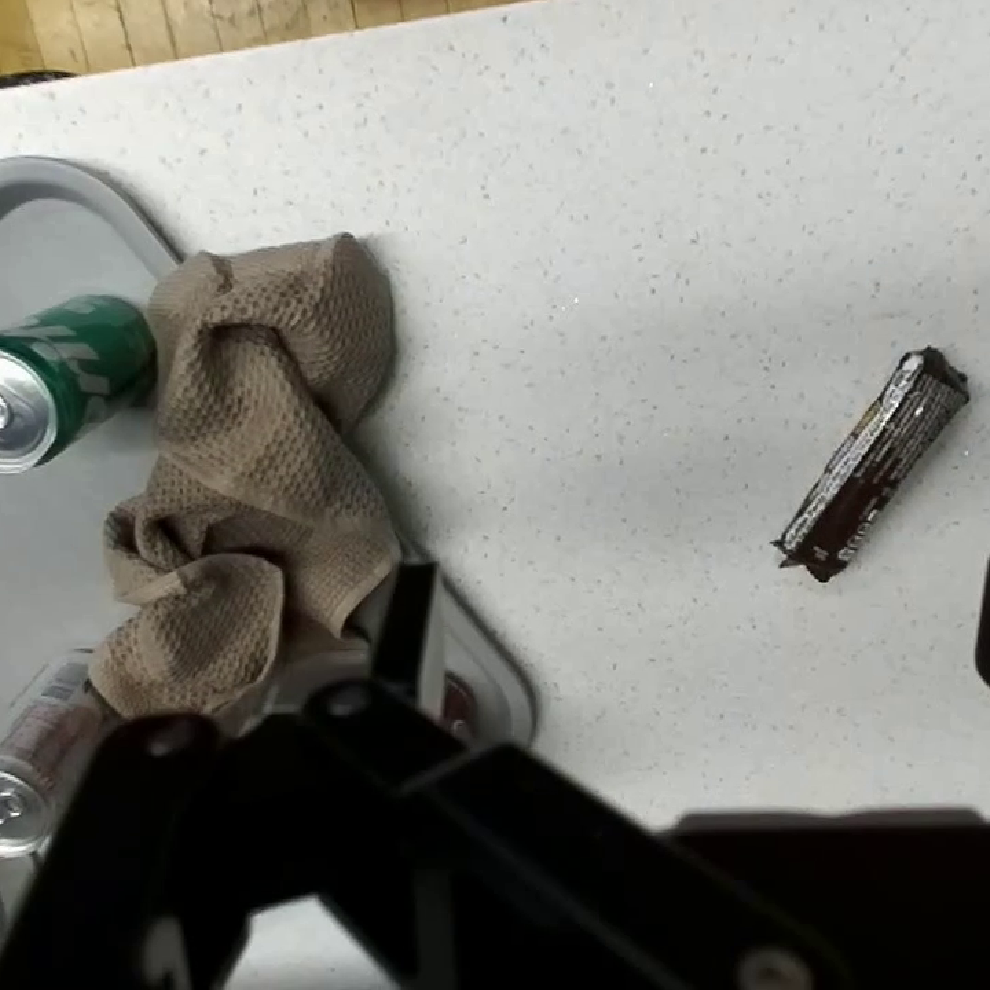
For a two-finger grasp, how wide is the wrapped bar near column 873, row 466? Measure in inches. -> That'd be about 1.3in.
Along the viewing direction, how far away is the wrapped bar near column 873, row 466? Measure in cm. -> Looks like 48.1cm.
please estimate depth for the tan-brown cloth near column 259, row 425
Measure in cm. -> Maybe 45.2cm.
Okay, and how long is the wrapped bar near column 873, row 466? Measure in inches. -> Looks like 4.8in.
